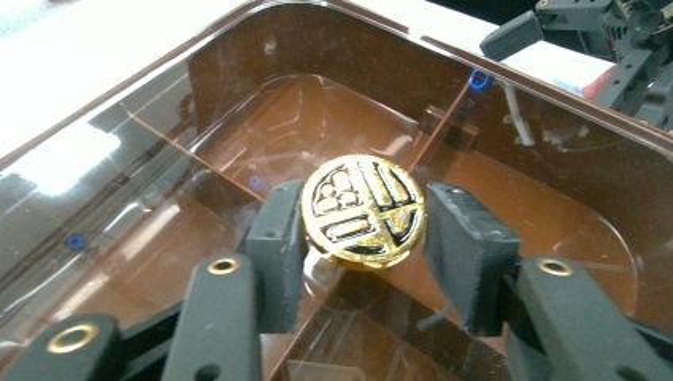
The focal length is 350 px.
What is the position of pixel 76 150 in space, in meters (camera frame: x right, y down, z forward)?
(-0.113, -0.018, 0.148)

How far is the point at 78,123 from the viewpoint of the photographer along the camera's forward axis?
14.4 centimetres

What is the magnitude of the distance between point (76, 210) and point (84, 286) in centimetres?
3.6

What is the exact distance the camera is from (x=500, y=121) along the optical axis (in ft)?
0.638

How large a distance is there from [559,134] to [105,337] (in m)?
0.207

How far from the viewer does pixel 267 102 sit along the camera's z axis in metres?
0.227

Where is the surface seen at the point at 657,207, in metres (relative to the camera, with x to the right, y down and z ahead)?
(0.158, 0.008, 0.168)

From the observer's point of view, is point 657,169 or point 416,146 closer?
point 657,169

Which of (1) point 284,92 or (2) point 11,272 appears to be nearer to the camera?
(2) point 11,272

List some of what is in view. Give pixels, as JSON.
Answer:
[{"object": "gold knob", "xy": [364, 210]}]

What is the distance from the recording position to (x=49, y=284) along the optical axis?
0.159 meters

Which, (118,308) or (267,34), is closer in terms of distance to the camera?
(118,308)

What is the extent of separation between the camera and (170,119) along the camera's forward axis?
7.29 inches

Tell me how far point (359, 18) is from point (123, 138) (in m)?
0.139

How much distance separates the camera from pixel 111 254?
169 mm

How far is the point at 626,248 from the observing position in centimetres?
18.5

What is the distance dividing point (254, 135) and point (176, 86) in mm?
51

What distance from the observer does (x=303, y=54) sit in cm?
22.8
